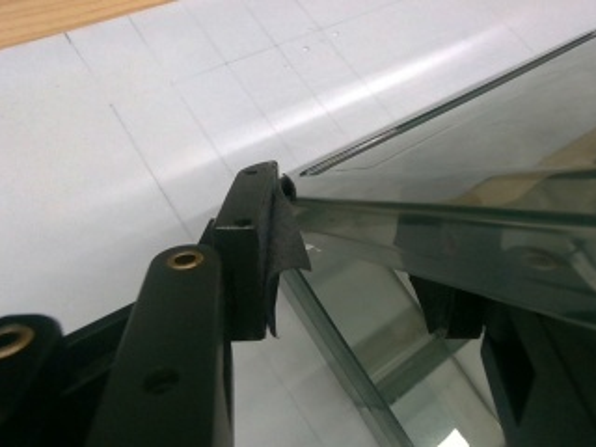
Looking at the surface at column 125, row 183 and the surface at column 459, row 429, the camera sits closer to the surface at column 459, row 429.
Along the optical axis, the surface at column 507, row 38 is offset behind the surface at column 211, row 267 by 18cm.
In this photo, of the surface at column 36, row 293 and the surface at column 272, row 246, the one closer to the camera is the surface at column 272, row 246.
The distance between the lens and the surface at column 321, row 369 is 16cm.
